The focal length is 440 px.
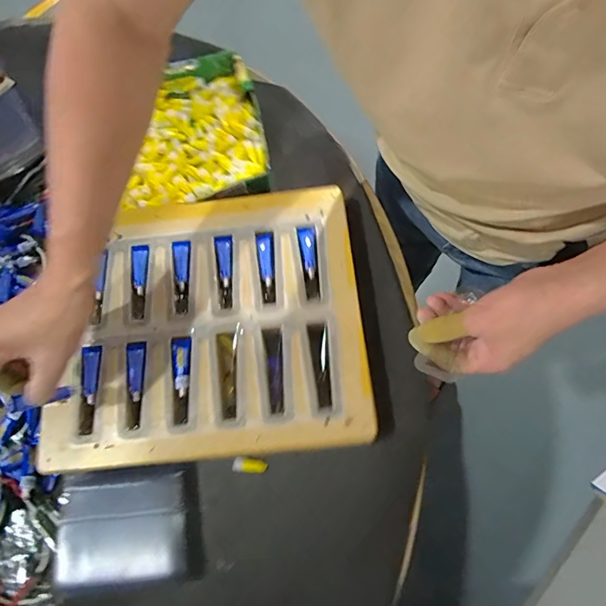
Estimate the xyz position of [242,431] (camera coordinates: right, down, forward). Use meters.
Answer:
(-0.060, 0.128, 0.441)

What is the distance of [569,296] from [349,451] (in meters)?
0.256

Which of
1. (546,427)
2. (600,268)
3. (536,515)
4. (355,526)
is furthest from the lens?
(546,427)

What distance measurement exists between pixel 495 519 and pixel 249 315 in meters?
0.962

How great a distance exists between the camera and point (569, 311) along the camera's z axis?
1.113 feet

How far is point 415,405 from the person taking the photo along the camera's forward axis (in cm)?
46.7

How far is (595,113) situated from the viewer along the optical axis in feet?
0.763

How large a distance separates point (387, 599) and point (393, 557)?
0.116 ft

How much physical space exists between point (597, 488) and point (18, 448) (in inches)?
23.48

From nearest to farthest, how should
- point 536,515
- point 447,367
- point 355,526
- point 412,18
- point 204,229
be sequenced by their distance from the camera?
point 412,18 → point 447,367 → point 355,526 → point 204,229 → point 536,515

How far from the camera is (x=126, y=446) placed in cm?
43.9

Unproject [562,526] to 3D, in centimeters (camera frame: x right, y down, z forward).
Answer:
(59.7, 51.7, 102.1)

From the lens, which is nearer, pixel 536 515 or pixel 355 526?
pixel 355 526

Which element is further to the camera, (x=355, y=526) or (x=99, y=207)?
(x=355, y=526)

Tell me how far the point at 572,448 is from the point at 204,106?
3.766ft

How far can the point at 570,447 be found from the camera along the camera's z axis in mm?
1116

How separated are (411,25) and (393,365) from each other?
1.120 feet

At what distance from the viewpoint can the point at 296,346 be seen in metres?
0.468

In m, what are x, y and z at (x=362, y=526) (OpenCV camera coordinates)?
(0.059, 0.223, 0.440)

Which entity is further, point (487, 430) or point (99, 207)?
point (487, 430)

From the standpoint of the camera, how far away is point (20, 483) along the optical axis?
44.5cm

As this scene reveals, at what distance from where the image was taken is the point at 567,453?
111.1 centimetres

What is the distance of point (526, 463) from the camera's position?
3.736ft
